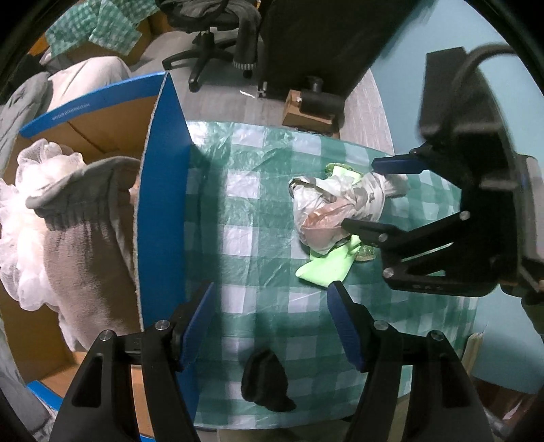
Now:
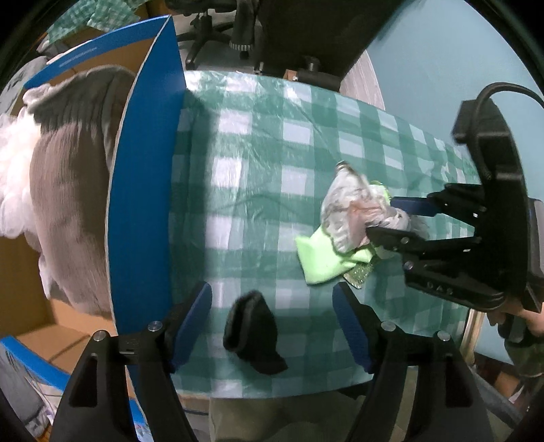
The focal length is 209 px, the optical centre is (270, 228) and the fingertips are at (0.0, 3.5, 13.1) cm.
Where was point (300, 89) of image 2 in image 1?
[308, 141]
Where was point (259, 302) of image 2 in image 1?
[271, 360]
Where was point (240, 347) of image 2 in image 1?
[258, 397]
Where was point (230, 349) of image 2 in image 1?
[248, 398]
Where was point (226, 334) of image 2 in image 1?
[244, 385]
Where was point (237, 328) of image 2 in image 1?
[254, 380]
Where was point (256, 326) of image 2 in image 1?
[270, 378]
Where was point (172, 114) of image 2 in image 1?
[180, 174]
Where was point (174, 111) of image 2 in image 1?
[181, 171]
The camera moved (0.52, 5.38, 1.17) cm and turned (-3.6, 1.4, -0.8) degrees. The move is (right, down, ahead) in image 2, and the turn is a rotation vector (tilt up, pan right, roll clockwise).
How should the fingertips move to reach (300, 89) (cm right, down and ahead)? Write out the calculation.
In image 1: (308, 141)
Lens distortion: too large to triangulate
Depth: about 21.7 cm
Right of the camera: about 3.6 cm
Down from the camera: about -17.4 cm
Offset = (right, down, depth) - fingertips = (3.6, -17.4, 21.7) - (0.0, 3.5, 13.1) = (3.6, -20.9, 8.6) cm
If I closed now, would that point be between the fingertips? no
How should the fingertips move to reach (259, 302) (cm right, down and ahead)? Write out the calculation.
In image 1: (271, 360)
Lens distortion: too large to triangulate
Depth: about 18.4 cm
Right of the camera: about -1.0 cm
Down from the camera: about 6.8 cm
Offset = (right, down, depth) - fingertips = (-1.0, 6.8, 18.4) - (0.0, 3.5, 13.1) = (-1.0, 3.3, 5.3) cm
If I closed now, would that point be between the fingertips? no
